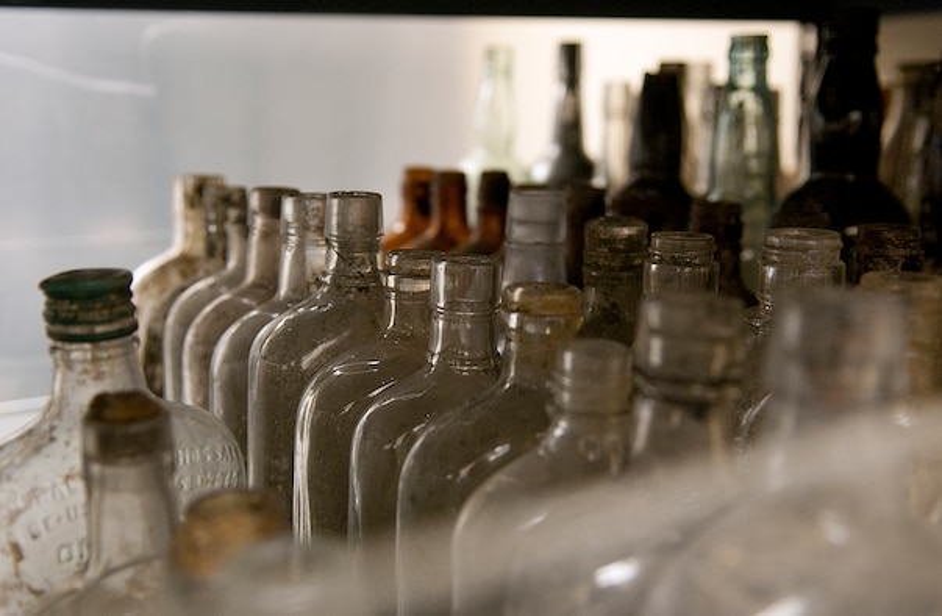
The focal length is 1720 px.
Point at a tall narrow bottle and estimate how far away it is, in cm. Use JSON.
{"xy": [316, 335], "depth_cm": 87.6}
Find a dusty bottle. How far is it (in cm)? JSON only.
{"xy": [422, 402], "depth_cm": 80.0}
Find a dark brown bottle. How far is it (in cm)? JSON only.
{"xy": [844, 135], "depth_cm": 98.0}
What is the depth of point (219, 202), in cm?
102.4
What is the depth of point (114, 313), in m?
0.737
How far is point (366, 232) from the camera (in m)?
0.861
